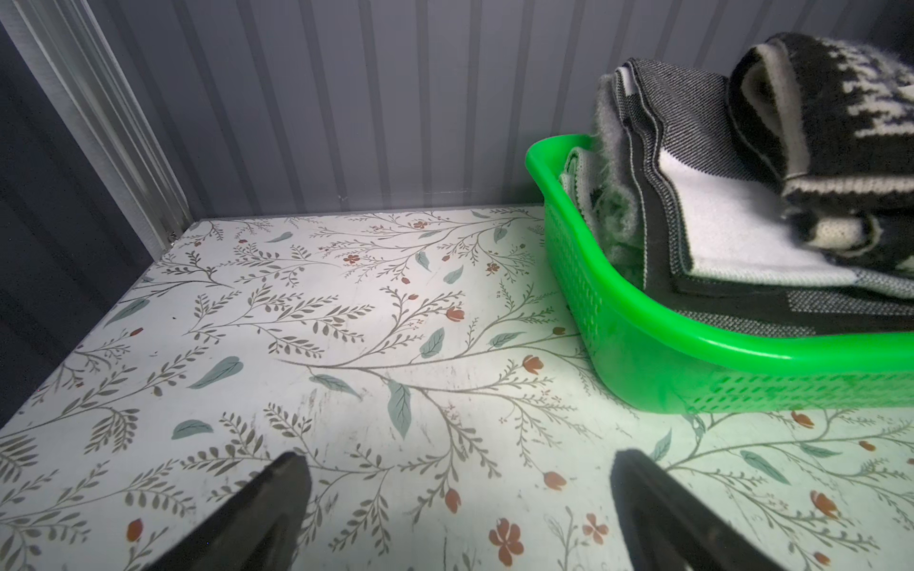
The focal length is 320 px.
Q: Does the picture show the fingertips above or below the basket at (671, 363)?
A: Below
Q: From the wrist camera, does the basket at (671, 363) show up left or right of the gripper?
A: Right
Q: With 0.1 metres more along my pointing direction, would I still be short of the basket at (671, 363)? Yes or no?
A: No
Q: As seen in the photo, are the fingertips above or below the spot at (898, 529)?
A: Above
